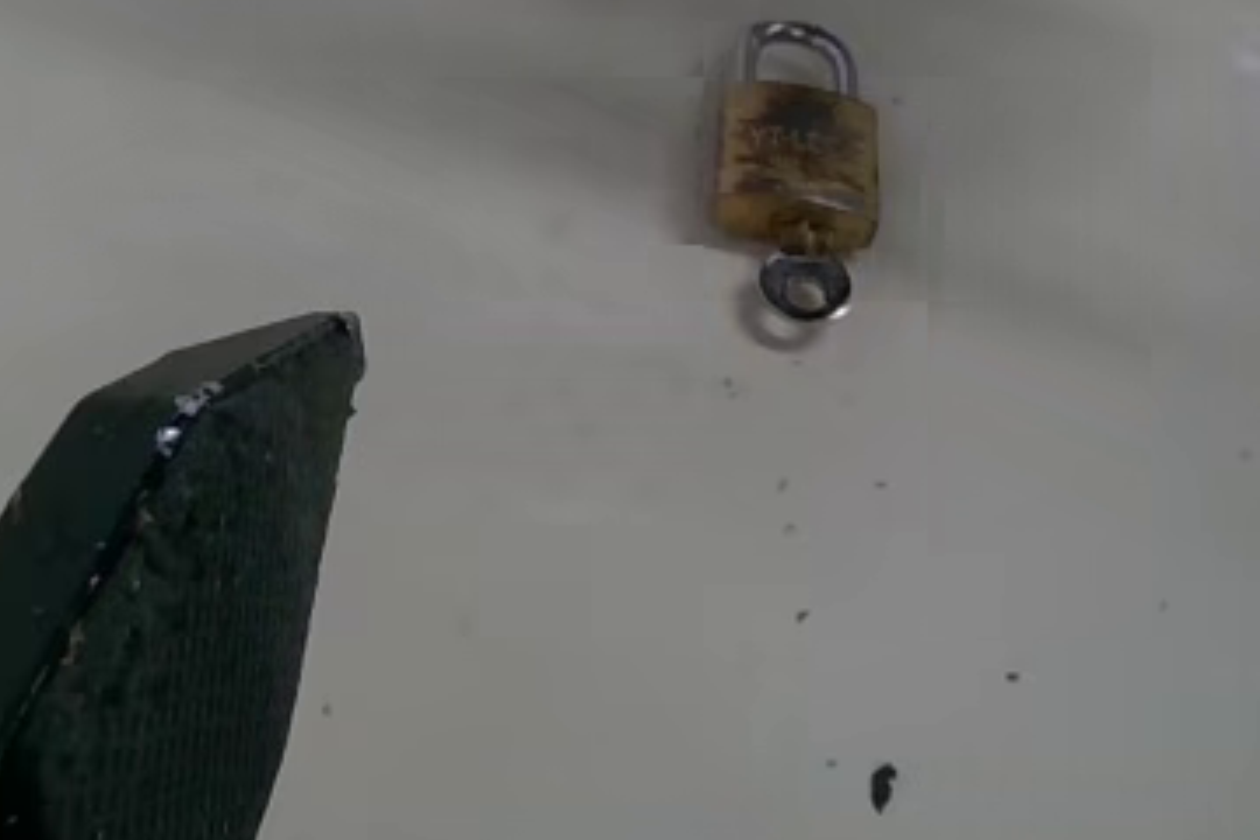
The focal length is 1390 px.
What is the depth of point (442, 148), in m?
0.185
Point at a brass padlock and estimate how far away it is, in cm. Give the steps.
Location: (799, 159)
Edges: (719, 171), (876, 171)
Apparent size = 876 - 719 = 157 px
Actual size ~ 2.2 cm
Depth = focal length * actual size / apparent size = 1390 * 2.2 / 157 = 19.5 cm
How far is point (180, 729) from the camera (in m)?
0.069
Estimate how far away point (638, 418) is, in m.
0.164
